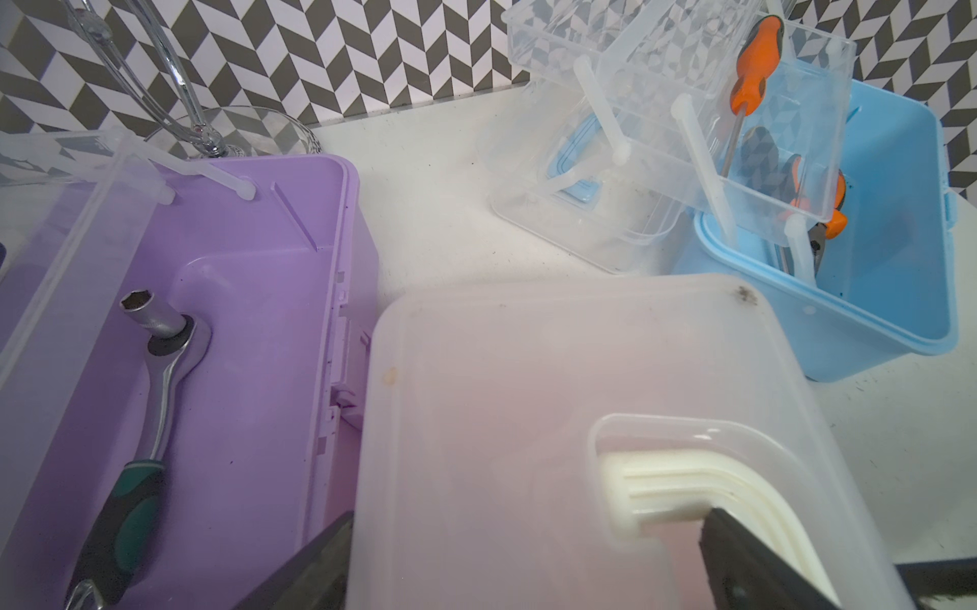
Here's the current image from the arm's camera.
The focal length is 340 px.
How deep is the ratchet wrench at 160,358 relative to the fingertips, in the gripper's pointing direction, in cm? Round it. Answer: Estimated 12 cm.
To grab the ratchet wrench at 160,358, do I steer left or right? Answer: Pretty sure it's left.
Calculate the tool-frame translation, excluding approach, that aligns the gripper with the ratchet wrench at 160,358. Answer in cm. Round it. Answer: It's 22 cm left and 3 cm down.
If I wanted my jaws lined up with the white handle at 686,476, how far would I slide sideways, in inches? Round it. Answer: It comes to 2 in right.
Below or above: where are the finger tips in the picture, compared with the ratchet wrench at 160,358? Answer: The finger tips appear below the ratchet wrench at 160,358 in the picture.
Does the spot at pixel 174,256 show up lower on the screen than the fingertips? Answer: No.
